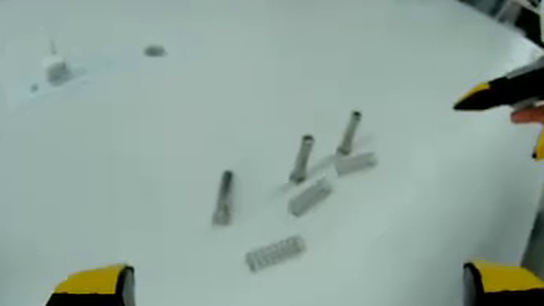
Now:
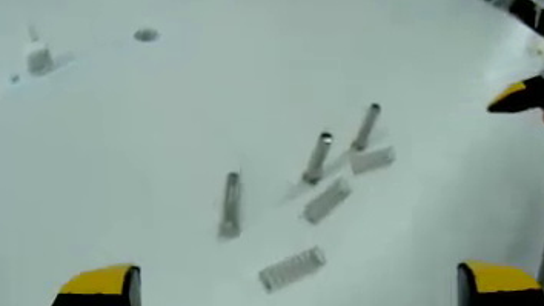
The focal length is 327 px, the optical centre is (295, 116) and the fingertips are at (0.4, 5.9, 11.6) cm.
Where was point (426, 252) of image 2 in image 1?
[403, 245]
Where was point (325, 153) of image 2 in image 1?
[307, 154]
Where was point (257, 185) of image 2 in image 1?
[250, 182]
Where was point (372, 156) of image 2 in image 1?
[356, 159]
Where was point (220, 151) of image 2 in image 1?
[218, 153]
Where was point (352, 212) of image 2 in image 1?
[334, 208]
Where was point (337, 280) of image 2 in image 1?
[317, 268]
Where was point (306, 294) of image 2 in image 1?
[289, 278]
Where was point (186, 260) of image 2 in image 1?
[184, 245]
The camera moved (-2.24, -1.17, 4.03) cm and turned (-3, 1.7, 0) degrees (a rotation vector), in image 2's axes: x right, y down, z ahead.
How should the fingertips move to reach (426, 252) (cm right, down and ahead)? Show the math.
Match in image 1: (403, 245)
Lens distortion: too large to triangulate
Estimated depth ≈ 26.5 cm
Right of the camera ≈ 12.1 cm
Down from the camera ≈ 12.6 cm
From the fingertips = (right, down, depth) - fingertips = (12.1, 12.6, 26.5) - (0.4, 5.9, 11.6) = (11.7, 6.7, 14.9) cm
Between the fingers? no
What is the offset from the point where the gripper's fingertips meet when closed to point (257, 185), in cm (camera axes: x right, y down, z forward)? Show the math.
Match in image 1: (250, 182)
Lens distortion: small
Corrected for the turn = (250, 182) rotated by (3, -1.7, 0) degrees = (241, 165)
Parallax in y = 165 - 185 = -20 px
Pixels from centre = 165 - 116 = 49 px
Depth = (focal length * move down - pixels from centre * move ahead) / parallax = (327 * (-1.17) - 49 * 4.03) / (-20) = (-382.59 - 197.47) / (-20) = -580.06 / (-20) = 29.0 cm
Right of the camera ≈ -3.4 cm
Down from the camera ≈ 6.3 cm
From the fingertips = (right, down, depth) - fingertips = (-3.4, 6.3, 29.0) - (0.4, 5.9, 11.6) = (-3.8, 0.4, 17.4) cm
Between the fingers? no
